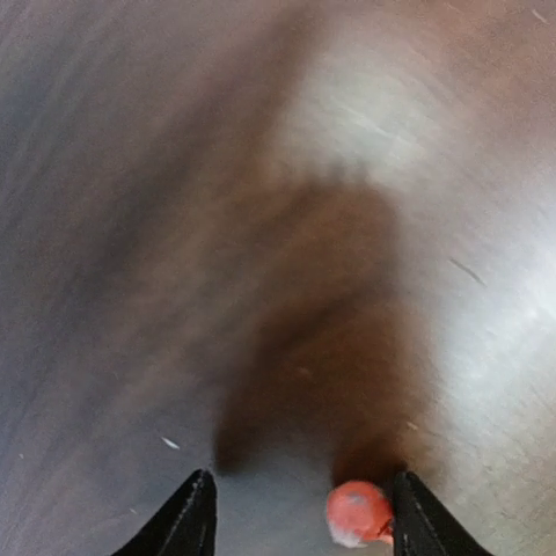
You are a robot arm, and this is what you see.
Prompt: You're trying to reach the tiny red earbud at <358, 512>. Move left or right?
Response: Right

